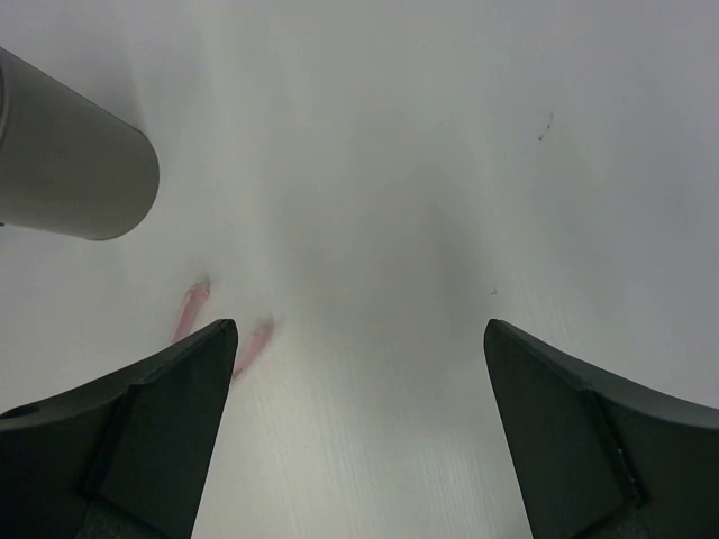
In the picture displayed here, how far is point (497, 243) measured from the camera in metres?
0.328

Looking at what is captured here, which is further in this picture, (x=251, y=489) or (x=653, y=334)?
(x=251, y=489)

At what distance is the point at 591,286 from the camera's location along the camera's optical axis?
318mm

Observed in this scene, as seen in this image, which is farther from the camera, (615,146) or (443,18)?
(443,18)

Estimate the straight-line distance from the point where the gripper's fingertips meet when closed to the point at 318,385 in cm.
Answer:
20.4

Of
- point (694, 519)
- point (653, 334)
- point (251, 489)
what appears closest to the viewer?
point (694, 519)

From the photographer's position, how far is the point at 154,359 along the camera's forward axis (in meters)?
0.107

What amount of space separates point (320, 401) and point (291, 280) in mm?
96

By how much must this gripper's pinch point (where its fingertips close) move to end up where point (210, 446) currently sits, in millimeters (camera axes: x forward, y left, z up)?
(-22, 43, -31)

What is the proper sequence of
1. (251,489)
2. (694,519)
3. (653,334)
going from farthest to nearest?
1. (251,489)
2. (653,334)
3. (694,519)

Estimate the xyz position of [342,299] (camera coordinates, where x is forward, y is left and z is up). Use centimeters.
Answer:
(34.0, 1.7, -1.9)

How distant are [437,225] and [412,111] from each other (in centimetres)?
9.1

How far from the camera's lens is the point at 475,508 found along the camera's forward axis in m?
0.319

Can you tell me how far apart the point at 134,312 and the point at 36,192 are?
12.8 centimetres

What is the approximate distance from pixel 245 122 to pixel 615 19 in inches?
11.63

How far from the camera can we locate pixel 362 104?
13.68 inches

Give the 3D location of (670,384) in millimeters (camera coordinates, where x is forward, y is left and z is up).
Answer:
(308, -217, -78)

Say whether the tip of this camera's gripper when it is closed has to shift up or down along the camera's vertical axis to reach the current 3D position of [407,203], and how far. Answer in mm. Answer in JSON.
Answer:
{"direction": "up", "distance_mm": 74}

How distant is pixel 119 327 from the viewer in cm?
36.2

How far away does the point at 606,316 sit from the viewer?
1.036 ft

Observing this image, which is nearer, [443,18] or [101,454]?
[101,454]

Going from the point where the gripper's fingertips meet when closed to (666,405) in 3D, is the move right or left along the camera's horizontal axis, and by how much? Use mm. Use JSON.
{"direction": "right", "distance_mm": 56}

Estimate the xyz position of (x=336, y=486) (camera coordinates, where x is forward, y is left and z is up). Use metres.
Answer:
(0.333, 0.021, -0.162)

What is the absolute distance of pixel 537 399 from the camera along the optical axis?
4.23 inches

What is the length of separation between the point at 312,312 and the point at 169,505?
244 mm

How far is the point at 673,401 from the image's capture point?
0.081 meters

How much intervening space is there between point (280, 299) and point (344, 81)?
0.594ft
